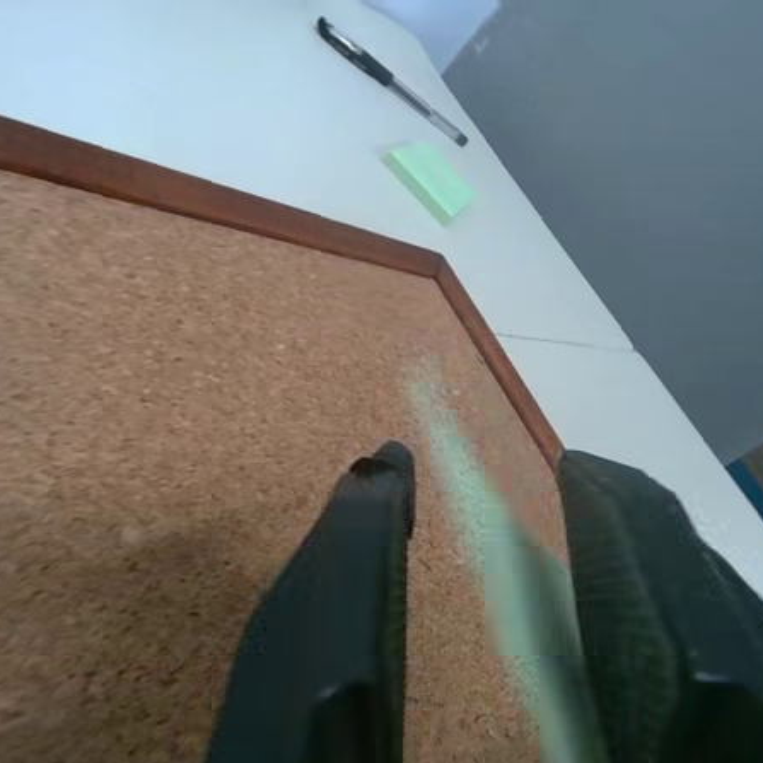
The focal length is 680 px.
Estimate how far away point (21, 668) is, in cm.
9.6
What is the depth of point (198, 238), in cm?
19.1
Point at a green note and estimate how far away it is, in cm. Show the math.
Location: (417, 163)
Endpoints: (401, 147), (461, 210)
Size in pixels = √((461 - 401)² + (210 - 147)²) = 87 px
Actual size ≈ 5.3 cm
Depth = focal length · actual size / size in pixels = 680 · 5.3 / 87 = 41.4 cm
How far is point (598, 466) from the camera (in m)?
0.085
